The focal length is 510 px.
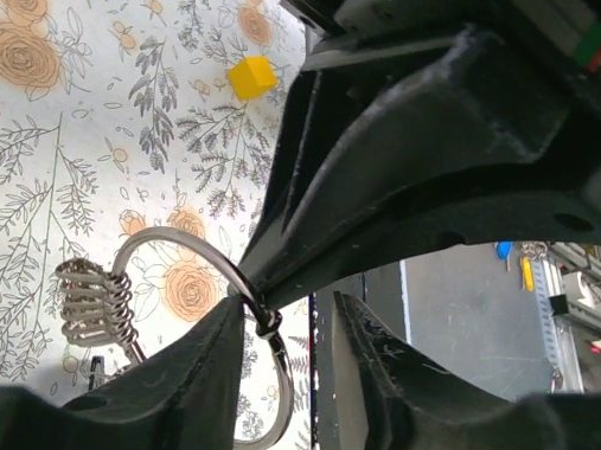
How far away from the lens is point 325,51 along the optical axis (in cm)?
14.6

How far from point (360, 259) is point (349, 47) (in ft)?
0.179

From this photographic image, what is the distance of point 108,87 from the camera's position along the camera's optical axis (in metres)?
0.335

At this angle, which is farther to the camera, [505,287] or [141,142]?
[505,287]

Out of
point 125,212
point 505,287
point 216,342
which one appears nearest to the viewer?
point 216,342

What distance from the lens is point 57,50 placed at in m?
0.316

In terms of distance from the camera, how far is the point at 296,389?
368 millimetres

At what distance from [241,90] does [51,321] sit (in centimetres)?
23.4

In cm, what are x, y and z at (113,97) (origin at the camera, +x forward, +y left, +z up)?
(33.5, 12.3, 8.3)

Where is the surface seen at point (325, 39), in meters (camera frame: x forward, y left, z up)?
(0.154, -0.007, 0.055)

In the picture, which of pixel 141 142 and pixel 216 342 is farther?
pixel 141 142

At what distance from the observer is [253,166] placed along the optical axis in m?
0.407

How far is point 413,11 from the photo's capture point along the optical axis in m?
0.089

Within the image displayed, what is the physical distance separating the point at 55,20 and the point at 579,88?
331 mm

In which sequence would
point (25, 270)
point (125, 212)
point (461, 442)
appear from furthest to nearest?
point (125, 212)
point (25, 270)
point (461, 442)

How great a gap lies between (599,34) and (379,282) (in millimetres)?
403

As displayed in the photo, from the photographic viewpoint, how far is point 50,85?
30.6 cm

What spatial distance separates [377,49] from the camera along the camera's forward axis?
0.108m

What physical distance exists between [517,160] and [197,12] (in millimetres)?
389

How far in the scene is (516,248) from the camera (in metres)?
0.734

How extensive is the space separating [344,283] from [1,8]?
310 millimetres

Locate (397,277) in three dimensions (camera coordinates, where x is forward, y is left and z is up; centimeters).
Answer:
(49.4, -9.4, -5.2)
